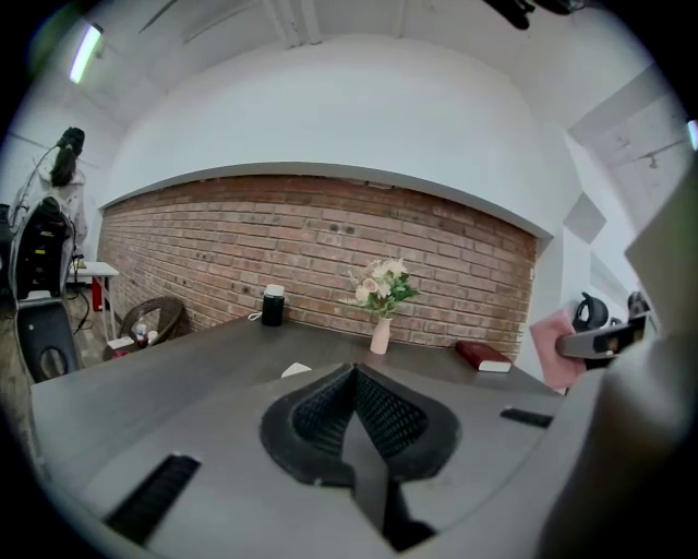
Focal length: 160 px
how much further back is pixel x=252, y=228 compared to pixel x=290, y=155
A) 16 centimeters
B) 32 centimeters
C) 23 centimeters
A
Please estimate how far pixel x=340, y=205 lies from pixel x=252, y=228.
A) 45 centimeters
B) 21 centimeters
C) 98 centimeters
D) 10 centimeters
A
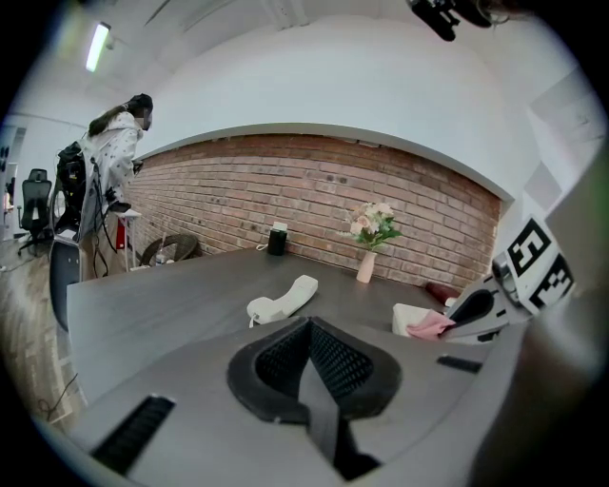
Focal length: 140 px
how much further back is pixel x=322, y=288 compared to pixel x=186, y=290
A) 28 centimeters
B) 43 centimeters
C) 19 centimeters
C
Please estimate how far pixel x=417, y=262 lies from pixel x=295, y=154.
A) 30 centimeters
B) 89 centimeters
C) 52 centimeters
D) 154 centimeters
B
